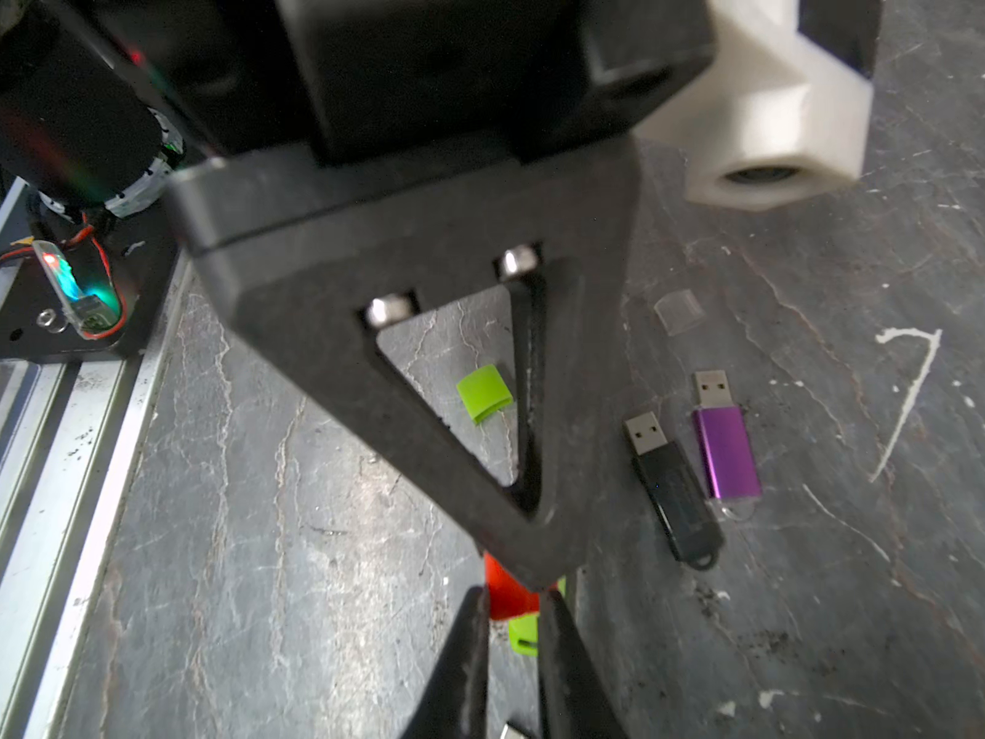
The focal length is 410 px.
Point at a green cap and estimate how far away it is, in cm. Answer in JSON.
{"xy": [481, 388], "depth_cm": 16.6}
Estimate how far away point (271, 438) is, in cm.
17.4
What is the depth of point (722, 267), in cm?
18.7
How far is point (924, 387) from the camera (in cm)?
16.3
